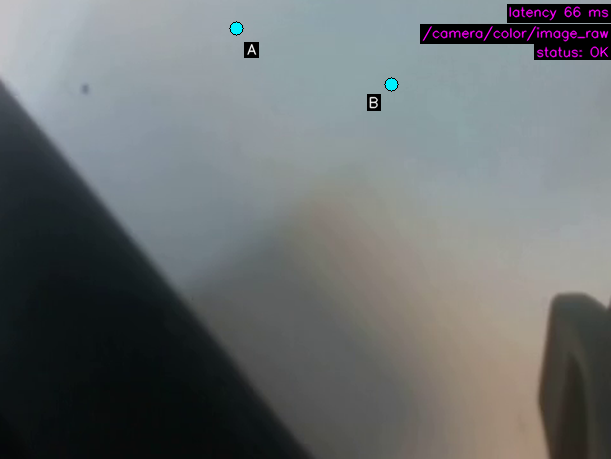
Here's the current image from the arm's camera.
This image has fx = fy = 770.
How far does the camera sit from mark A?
It's roughly 21.0 cm from the lens.
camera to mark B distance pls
Close to 18.8 cm.
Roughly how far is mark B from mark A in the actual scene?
About 5.0 cm apart.
